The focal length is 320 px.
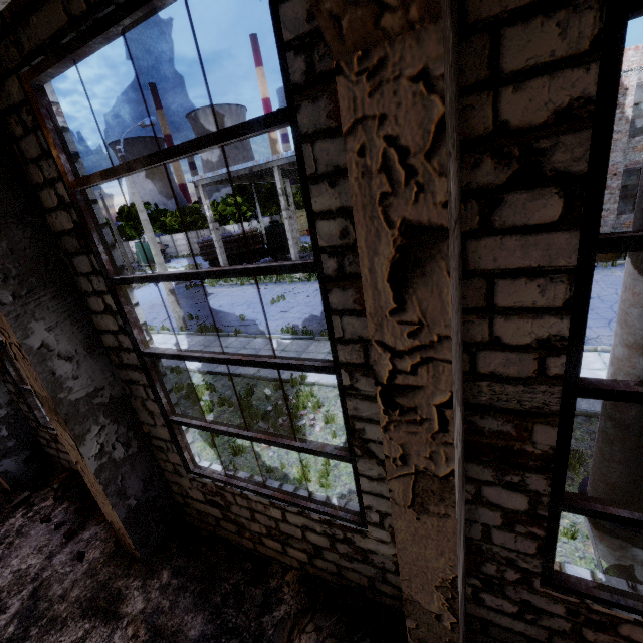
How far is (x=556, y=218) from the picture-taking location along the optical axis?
1794 millimetres

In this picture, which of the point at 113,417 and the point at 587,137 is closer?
the point at 587,137

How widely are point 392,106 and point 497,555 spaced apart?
3679 mm

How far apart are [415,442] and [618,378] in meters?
2.52

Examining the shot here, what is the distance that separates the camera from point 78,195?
3486 mm

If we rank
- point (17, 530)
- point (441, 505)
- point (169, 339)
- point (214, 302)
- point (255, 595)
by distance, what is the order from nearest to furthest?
point (441, 505), point (255, 595), point (17, 530), point (169, 339), point (214, 302)

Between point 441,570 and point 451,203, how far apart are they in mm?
2319

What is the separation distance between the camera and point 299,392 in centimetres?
923

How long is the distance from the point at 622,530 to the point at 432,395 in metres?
3.52

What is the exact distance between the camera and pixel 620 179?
614 inches

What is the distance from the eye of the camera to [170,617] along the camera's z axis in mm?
4359

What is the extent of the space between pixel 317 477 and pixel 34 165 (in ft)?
21.4

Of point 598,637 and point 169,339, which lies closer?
point 598,637

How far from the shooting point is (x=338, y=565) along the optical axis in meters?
4.14

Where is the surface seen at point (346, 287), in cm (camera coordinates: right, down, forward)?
(19, -26, 251)

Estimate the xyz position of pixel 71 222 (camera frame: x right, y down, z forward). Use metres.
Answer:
(-2.83, -1.12, 3.64)

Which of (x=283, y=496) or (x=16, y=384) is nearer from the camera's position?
(x=283, y=496)

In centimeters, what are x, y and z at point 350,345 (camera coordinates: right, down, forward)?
(24, 20, 271)

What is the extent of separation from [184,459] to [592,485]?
17.1 feet

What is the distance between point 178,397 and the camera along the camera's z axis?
35.2 ft

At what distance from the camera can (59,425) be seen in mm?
4105

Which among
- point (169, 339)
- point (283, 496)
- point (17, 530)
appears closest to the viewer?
point (283, 496)

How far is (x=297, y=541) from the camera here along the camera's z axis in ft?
14.2
